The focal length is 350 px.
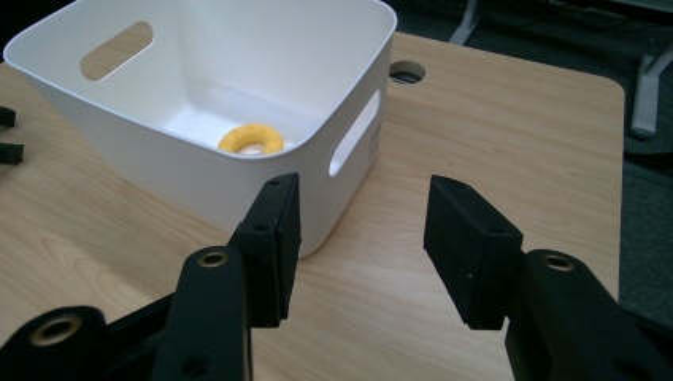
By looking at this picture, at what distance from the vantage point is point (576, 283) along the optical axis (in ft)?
0.205

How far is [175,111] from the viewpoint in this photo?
400 millimetres

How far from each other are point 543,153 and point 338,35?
0.793 feet

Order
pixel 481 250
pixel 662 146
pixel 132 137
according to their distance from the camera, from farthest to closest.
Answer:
pixel 662 146 → pixel 132 137 → pixel 481 250

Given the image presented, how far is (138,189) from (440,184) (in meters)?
0.347

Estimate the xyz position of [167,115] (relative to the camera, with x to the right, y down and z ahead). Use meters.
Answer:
(-0.193, -0.086, 0.393)

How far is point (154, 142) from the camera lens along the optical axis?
206mm

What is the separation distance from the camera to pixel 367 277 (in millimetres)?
290

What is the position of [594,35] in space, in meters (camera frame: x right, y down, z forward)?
(1.144, -0.684, 1.516)

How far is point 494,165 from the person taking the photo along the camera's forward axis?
352 millimetres

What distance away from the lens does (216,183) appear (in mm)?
218

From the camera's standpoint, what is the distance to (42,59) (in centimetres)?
27.1

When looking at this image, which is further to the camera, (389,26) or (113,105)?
(113,105)

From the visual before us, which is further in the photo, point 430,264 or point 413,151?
point 413,151

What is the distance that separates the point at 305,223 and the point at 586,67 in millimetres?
1639

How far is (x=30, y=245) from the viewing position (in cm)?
32.3

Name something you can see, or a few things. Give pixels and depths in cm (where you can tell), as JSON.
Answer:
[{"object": "ring", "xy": [249, 138]}, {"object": "bin", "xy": [199, 159], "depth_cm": 19.8}]

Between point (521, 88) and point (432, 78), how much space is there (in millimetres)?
107
